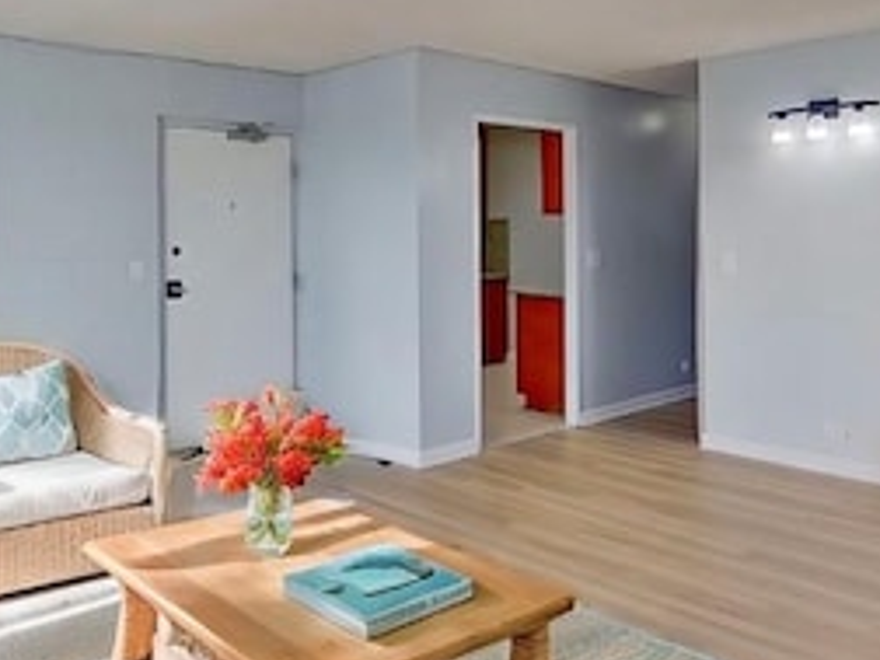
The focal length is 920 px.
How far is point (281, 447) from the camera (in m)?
2.473
